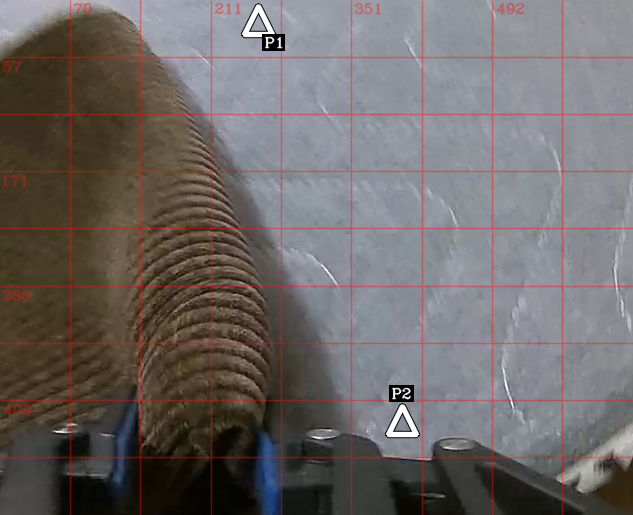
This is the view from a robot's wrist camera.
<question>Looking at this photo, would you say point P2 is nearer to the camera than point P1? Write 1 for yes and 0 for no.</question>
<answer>1</answer>
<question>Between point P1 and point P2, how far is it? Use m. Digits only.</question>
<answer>0.233</answer>
